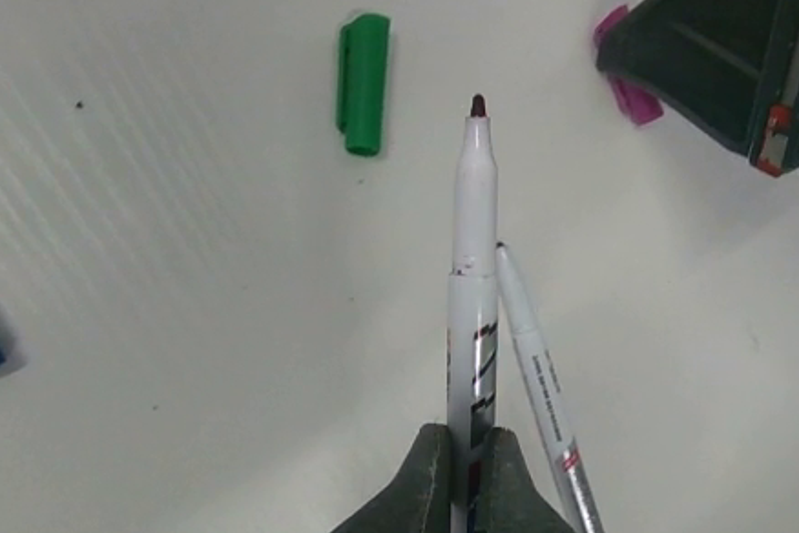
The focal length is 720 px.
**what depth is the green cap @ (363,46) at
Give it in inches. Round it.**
approx. 8 in

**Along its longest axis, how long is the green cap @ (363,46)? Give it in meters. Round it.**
approx. 0.04 m

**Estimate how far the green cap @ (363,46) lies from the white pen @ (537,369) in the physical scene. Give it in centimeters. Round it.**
approx. 11 cm

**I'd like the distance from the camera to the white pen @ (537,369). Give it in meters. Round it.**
approx. 0.24 m

